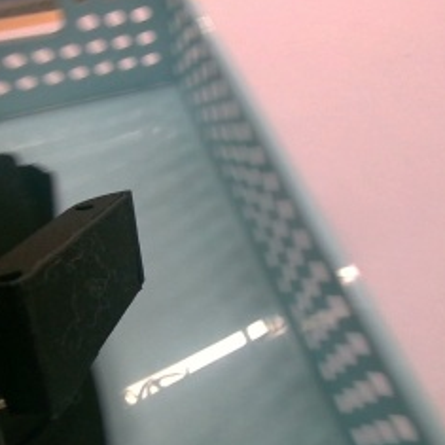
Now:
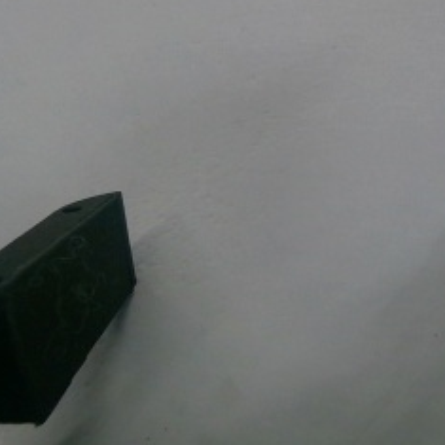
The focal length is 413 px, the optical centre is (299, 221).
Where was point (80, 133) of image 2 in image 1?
[432, 327]
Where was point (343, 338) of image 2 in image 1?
out of view
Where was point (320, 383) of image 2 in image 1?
out of view
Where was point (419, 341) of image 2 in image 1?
out of view
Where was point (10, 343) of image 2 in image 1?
on the gripper
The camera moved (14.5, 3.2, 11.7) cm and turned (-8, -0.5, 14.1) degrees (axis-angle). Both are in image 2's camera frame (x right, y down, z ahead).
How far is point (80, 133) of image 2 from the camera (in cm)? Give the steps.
In image 1: (432, 327)
Lens distortion: small
Corrected for the turn = (432, 327) rotated by (8, 0.5, -14.1) degrees = (448, 233)
Disparity in x = 448 - 80 = 368 px
Pixels from centre = 448 - 299 = 149 px
Depth = (focal length · move right - pixels from centre · move ahead) / disparity = (413 · 14.5 - 149 · 11.7) / 368 = (5988.5 - 1743.3) / 368 = 4245.2 / 368 = 11.5 cm
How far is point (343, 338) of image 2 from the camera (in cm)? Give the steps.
In image 1: out of view, so can't triangulate
Depth ≈ 9.4 cm
